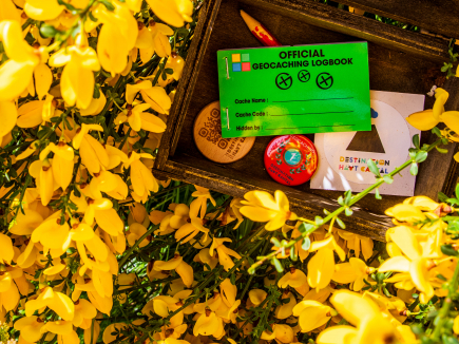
The span of the white paper card at (x=381, y=136) from edge to edge is 52 millimeters.
The longest side of the green logbook card at (x=294, y=90) is approximately 93 millimeters.
The longest side of the white paper card at (x=381, y=136) is approximately 87 millimeters.
